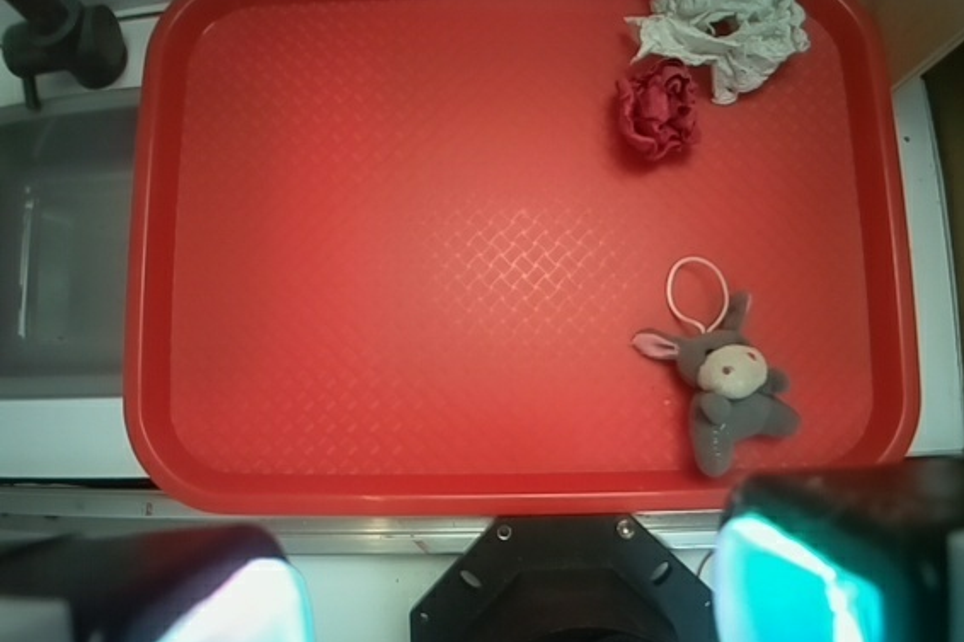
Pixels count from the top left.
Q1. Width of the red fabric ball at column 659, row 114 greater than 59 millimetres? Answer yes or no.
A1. No

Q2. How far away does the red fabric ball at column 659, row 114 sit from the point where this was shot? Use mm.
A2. 258

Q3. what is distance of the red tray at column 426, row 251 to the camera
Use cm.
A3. 29.5

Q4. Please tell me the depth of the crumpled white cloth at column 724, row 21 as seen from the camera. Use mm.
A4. 285

